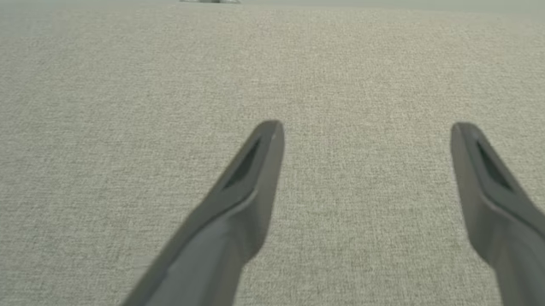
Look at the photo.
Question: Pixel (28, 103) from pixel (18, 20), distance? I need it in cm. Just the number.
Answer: 16.7

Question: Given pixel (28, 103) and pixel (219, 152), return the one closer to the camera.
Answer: pixel (219, 152)

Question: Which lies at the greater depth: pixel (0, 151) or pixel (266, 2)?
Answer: pixel (266, 2)

